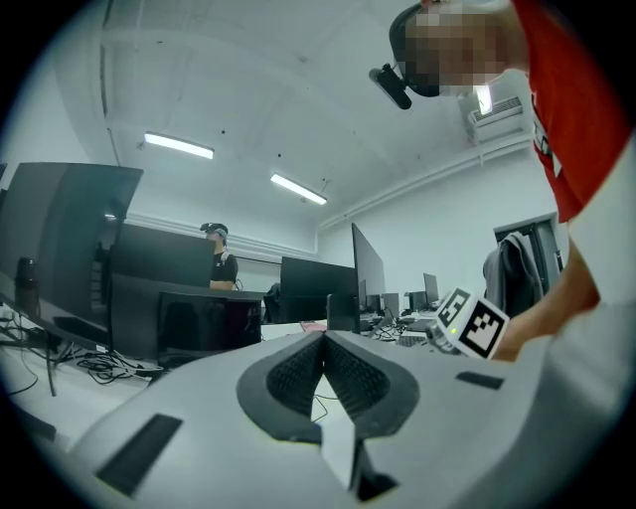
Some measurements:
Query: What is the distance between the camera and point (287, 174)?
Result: 2.91 m.
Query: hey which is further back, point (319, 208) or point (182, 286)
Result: Point (319, 208).
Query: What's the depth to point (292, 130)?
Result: 2.04 m.
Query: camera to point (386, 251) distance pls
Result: 2.77 m.
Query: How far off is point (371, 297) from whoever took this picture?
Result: 0.52 m.
